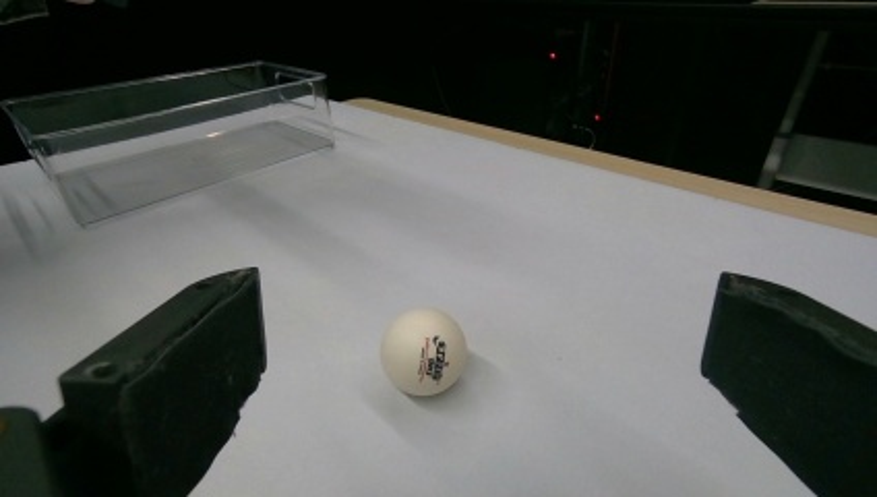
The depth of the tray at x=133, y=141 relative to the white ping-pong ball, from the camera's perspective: farther.
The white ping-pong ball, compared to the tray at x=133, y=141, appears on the right side in the image.
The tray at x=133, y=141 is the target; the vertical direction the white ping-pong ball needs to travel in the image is up.
